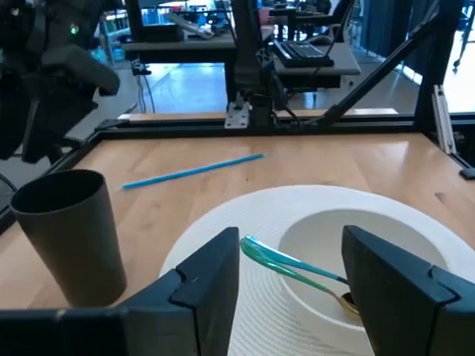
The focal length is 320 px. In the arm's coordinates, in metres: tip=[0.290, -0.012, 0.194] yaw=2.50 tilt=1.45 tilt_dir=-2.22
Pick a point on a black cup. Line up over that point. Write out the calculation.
Black cup: at (56, 197)
Going straight down, the gripper lands: below the image
Error right in the image: about -0.212 m
Error up in the image: about 0.186 m
Image right, in the arm's axes = (cos(yaw), sin(yaw)) = (cos(2.50), sin(2.50)) = (-0.801, 0.598)
Image up, in the arm's axes = (-sin(yaw), cos(yaw)) = (-0.598, -0.801)
Move = error right * image right + error up * image up = -0.212 * (-0.801, 0.598) + 0.186 * (-0.598, -0.801) = (0.059, -0.276) m
New position = tip + move = (0.290, -0.012) + (0.059, -0.276) = (0.349, -0.288) m
Length of the move = sqrt(0.059^2 + (-0.276)^2) = 0.282 m
Lined up to begin with (within 0.02 m)? 0.282 >= 0.02, so no
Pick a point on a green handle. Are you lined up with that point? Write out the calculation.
Green handle: at (250, 251)
Going straight down, the gripper lands: below the image
Error right in the image: about -0.018 m
Error up in the image: about 0.113 m
Image right, in the arm's axes = (cos(yaw), sin(yaw)) = (cos(2.50), sin(2.50)) = (-0.801, 0.598)
Image up, in the arm's axes = (-sin(yaw), cos(yaw)) = (-0.598, -0.801)
Move = error right * image right + error up * image up = -0.018 * (-0.801, 0.598) + 0.113 * (-0.598, -0.801) = (-0.053, -0.101) m
New position = tip + move = (0.290, -0.012) + (-0.053, -0.101) = (0.237, -0.113) m
Length of the move = sqrt((-0.053)^2 + (-0.101)^2) = 0.114 m
Lined up (within 0.02 m)? 0.114 >= 0.02, so no
